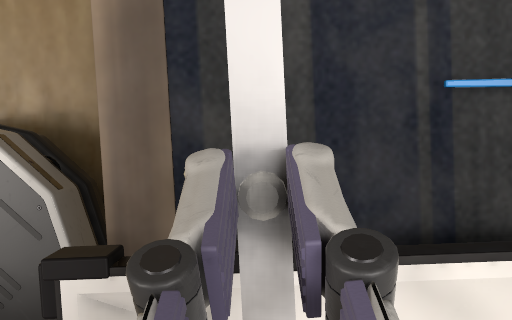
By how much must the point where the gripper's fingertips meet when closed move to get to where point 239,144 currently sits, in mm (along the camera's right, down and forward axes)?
(-7, -19, 16)

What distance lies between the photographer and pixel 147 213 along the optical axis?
289mm

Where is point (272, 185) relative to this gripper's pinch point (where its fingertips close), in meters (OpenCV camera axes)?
(0.003, -0.006, 0.012)

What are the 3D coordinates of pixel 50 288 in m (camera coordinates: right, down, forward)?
(-0.091, 0.057, 0.216)

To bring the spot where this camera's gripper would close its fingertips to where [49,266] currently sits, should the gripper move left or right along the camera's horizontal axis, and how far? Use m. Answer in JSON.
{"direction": "left", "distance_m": 0.091}

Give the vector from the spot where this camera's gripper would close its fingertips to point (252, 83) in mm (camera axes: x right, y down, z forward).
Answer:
(-3, -37, 15)

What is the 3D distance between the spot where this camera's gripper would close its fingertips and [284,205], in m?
0.02

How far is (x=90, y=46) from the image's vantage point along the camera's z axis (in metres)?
1.03

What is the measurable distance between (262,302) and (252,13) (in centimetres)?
9.1

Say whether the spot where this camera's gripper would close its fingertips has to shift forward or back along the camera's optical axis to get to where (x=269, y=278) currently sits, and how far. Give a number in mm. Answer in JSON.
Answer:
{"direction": "forward", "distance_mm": 19}

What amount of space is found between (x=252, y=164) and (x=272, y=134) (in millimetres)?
11

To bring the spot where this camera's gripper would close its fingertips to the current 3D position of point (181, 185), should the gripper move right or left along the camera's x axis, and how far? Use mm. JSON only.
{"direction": "left", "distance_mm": 46}

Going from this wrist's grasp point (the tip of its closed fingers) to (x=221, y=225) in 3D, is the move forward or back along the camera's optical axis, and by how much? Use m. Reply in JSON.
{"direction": "back", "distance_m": 0.021}

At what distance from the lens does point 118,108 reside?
285mm

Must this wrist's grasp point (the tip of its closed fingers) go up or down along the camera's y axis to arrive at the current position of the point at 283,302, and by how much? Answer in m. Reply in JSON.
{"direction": "down", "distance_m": 0.032}

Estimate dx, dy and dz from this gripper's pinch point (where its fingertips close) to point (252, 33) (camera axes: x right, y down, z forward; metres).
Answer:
(-0.003, -0.053, 0.013)

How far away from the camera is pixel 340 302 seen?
0.10m

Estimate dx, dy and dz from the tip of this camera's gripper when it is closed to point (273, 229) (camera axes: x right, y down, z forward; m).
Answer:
(0.004, 0.008, 0.018)

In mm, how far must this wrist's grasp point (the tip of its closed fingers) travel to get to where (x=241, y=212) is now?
19
